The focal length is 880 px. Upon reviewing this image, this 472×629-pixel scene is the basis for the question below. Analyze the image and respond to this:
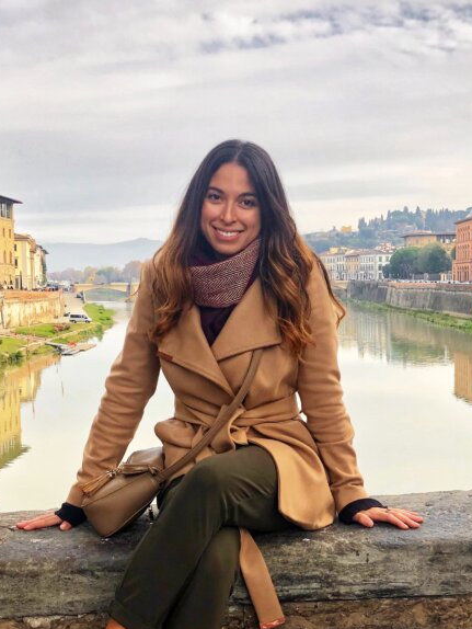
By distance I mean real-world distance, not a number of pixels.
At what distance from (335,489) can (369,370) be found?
26.1 metres

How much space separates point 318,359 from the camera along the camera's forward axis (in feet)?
6.93

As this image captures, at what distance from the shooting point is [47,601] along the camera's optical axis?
1.87m

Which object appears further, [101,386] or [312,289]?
[101,386]

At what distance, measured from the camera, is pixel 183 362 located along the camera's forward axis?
2.08 metres

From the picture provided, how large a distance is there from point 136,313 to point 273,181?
0.47m

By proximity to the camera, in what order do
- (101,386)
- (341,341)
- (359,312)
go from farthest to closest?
(359,312)
(341,341)
(101,386)

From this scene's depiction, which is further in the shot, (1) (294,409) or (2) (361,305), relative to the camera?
(2) (361,305)

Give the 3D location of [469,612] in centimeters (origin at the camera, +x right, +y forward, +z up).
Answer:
(51, 188, -65)

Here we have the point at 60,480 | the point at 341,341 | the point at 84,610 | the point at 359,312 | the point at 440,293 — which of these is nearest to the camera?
the point at 84,610

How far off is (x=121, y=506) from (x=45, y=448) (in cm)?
1422

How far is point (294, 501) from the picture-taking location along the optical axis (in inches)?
75.5

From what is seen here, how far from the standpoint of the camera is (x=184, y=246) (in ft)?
7.12

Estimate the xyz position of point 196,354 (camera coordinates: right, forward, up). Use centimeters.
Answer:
(-9, 207, -9)

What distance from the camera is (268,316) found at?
212cm

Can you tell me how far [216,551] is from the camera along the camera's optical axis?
1745mm

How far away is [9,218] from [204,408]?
172 ft

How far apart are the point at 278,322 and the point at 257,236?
9.4 inches

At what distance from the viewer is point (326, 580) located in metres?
1.85

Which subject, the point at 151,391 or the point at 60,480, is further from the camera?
the point at 60,480

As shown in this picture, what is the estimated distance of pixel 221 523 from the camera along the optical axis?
178cm

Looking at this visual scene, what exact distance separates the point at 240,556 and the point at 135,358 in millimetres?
581

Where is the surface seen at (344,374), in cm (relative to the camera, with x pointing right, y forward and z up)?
(324, 2627, -179)
